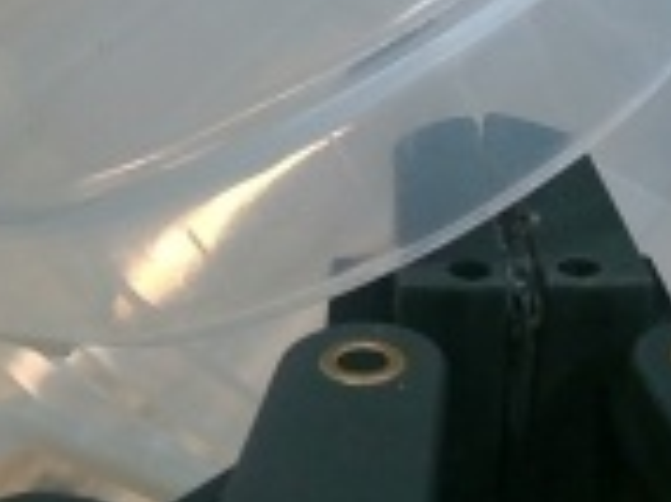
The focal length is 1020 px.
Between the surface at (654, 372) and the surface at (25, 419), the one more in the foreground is the surface at (654, 372).
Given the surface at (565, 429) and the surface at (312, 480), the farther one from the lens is the surface at (565, 429).
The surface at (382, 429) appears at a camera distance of seven centimetres.
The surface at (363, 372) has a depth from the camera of eight centimetres.
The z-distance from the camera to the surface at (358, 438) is seven centimetres.
